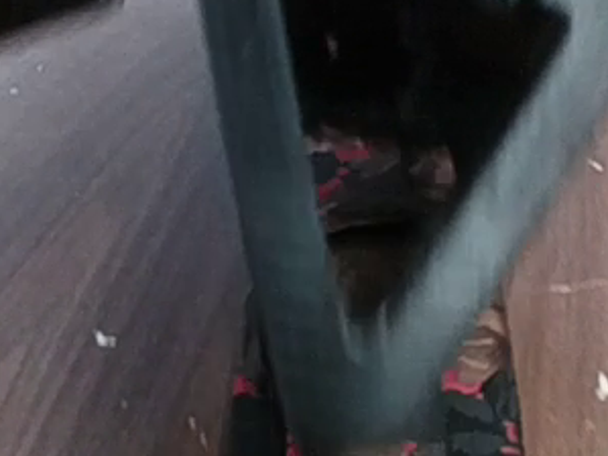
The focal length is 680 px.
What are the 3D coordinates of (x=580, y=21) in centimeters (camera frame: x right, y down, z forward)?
(3.3, -2.6, 7.6)

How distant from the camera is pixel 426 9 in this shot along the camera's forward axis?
8.6 cm

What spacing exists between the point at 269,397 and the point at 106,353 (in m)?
0.055

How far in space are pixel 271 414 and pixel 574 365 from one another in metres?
0.071

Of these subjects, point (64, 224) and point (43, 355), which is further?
point (64, 224)

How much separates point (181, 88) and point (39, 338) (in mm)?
140

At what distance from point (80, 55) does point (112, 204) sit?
0.494 ft

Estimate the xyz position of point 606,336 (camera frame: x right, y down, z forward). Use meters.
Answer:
(0.073, 0.026, 0.153)

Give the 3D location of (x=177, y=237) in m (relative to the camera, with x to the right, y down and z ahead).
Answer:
(-0.038, 0.002, 0.206)

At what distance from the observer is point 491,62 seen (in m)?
0.095

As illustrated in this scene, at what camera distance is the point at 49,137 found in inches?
10.78

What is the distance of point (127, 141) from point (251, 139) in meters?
0.191

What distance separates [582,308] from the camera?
161 mm

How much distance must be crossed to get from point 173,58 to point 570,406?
24.6cm

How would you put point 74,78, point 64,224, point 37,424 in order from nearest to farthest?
point 37,424
point 64,224
point 74,78

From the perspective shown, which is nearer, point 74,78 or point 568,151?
point 568,151

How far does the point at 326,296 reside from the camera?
3.25 inches

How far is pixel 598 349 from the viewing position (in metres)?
0.151

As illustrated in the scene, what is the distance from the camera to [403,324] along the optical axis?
8.3 cm

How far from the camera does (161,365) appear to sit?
167mm

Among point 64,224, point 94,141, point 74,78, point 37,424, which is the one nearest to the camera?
point 37,424

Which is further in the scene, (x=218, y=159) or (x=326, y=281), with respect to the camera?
(x=218, y=159)

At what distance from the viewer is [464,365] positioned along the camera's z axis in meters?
0.136
